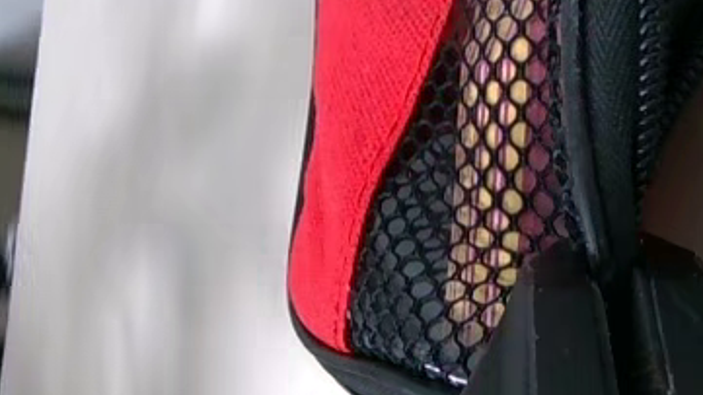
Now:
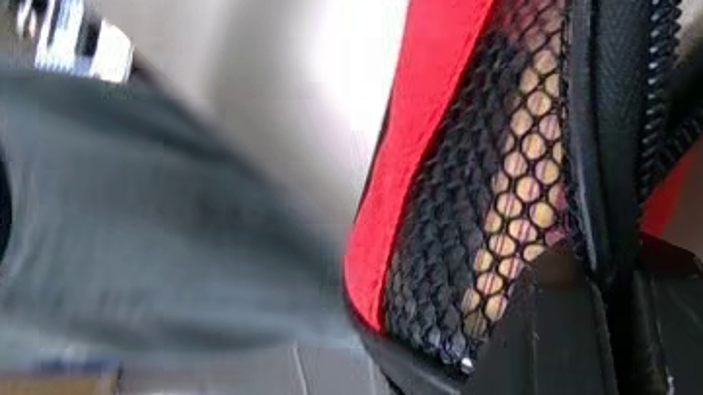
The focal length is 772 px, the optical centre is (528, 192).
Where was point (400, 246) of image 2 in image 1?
moved
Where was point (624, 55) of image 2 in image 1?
moved
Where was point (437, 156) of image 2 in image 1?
moved
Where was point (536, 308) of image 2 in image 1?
on the gripper
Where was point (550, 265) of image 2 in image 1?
on the gripper
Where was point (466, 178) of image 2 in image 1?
moved
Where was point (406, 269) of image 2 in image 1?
moved
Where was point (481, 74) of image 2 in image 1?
moved
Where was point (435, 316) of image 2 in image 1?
moved
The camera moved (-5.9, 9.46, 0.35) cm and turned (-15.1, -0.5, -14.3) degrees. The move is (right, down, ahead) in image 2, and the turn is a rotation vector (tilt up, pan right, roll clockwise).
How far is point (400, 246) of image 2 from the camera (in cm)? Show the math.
Same point in image 1: it moved, so can't triangulate
Depth by eye ≈ 13.2 cm
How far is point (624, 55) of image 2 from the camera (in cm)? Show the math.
Same point in image 1: it moved, so can't triangulate
Depth by eye ≈ 8.7 cm
